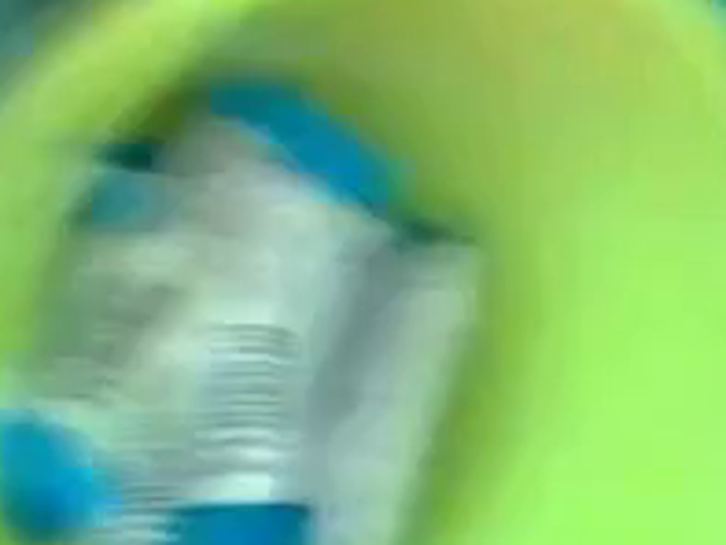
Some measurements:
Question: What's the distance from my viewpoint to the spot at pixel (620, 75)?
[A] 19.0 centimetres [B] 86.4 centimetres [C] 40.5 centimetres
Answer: A

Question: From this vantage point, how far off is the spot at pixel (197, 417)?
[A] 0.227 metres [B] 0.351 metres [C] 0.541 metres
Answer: A

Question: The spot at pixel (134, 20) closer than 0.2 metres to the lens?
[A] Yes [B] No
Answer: A

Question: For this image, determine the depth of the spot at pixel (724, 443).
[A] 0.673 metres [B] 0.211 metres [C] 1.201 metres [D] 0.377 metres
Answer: B

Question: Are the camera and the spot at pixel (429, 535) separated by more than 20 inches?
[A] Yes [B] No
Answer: B

